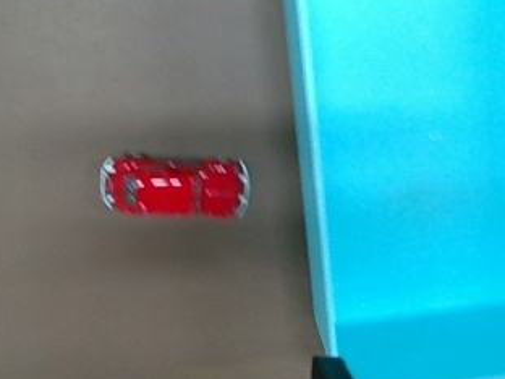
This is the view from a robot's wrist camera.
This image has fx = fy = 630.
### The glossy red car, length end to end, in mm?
116

